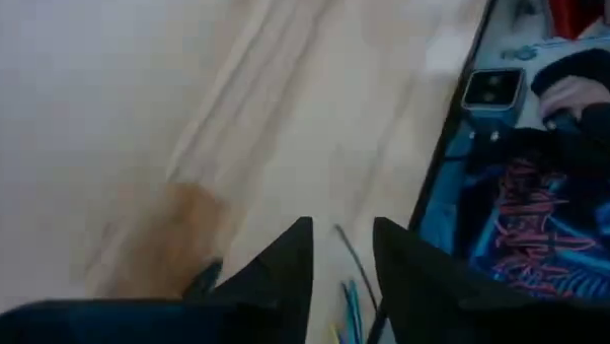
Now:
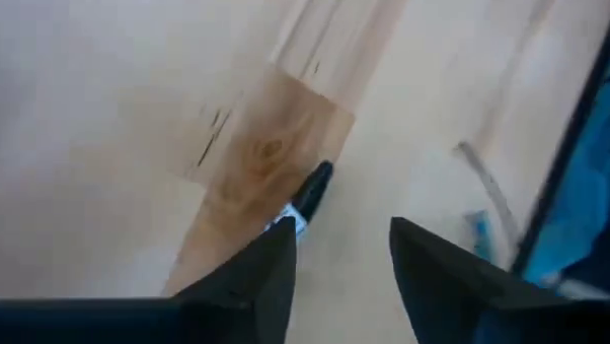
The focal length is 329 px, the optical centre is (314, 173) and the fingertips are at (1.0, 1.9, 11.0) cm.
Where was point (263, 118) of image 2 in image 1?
[156, 222]
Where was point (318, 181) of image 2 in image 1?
[208, 277]
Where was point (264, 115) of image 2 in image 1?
[158, 219]
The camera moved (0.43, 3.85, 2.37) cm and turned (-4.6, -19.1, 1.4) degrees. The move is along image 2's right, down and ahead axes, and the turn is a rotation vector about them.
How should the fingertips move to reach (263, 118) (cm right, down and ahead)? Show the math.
Match in image 1: (156, 222)
Lens distortion: small
With the camera's turn undone = (156, 222) rotated by (4.6, 19.1, -1.4) degrees = (278, 194)
Shift in y = 194 - 118 = 76 px
Pixels from centre = 194 - 173 = 21 px
Depth = (focal length × move down - pixels from centre × move ahead) / shift = (329 × 3.85 - 21 × 2.37) / 76 = (1266.65 - 49.77) / 76 = 1216.88 / 76 = 16.0 cm
Right of the camera = (x - centre x) × depth / focal length = (263 - 314) × 16.0 / 329 = -2.5 cm
Down from the camera = (y - centre y) × depth / focal length = (118 - 173) × 16.0 / 329 = -2.7 cm
Offset = (right, down, depth) - fingertips = (-2.5, -2.7, 16.0) - (1.0, 1.9, 11.0) = (-3.5, -4.6, 5.0) cm
Is that point where the fingertips would close? no
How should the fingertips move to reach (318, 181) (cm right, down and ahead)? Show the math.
Match in image 1: (208, 277)
Lens distortion: small
With the camera's turn undone = (208, 277) rotated by (4.6, 19.1, -1.4) degrees = (324, 245)
Shift in y = 245 - 181 = 64 px
Pixels from centre = 245 - 173 = 72 px
Depth = (focal length × move down - pixels from centre × move ahead) / shift = (329 × 3.85 - 72 × 2.37) / 64 = (1266.65 - 170.64) / 64 = 1096.01 / 64 = 17.1 cm
Right of the camera = (x - centre x) × depth / focal length = (318 - 314) × 17.1 / 329 = 0.2 cm
Down from the camera = (y - centre y) × depth / focal length = (181 - 173) × 17.1 / 329 = 0.4 cm
Offset = (right, down, depth) - fingertips = (0.2, 0.4, 17.1) - (1.0, 1.9, 11.0) = (-0.8, -1.5, 6.1) cm
Is that point where the fingertips would close? no
